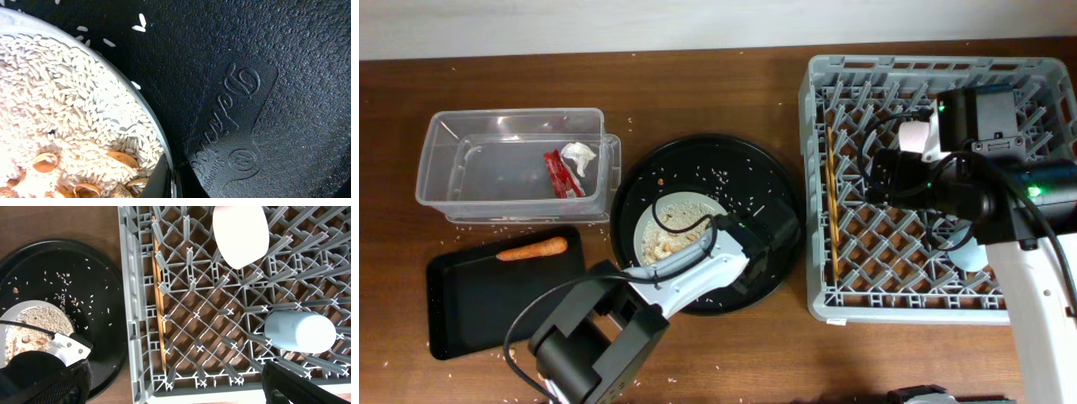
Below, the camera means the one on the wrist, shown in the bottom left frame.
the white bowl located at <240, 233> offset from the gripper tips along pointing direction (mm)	221
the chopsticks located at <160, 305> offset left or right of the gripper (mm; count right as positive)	-31
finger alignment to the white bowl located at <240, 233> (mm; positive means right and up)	[101, 57]
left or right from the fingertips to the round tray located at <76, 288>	left
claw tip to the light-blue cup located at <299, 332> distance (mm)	249
